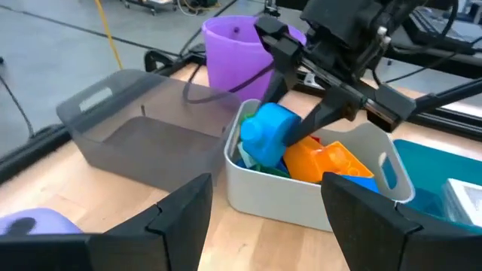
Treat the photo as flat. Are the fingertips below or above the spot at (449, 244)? above
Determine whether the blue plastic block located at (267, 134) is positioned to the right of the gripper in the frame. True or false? true
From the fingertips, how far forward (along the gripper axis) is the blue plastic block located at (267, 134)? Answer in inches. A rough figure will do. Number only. 6
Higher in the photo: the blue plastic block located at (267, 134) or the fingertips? the blue plastic block located at (267, 134)
